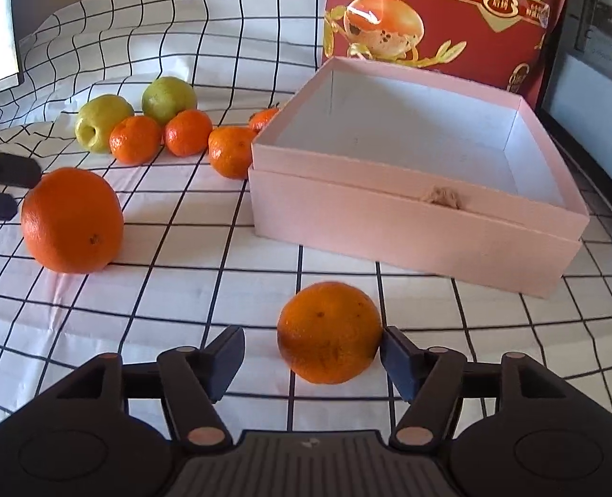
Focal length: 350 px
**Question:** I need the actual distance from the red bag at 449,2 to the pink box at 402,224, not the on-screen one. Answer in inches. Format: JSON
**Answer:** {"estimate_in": 9.7}

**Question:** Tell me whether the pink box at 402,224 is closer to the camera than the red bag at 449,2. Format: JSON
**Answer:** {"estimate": true}

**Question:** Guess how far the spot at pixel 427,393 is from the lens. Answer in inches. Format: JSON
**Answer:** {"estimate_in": 2.7}

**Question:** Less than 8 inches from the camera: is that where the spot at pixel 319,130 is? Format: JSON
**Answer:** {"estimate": false}

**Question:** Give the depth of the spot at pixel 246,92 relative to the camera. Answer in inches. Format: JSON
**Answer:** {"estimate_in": 14.9}

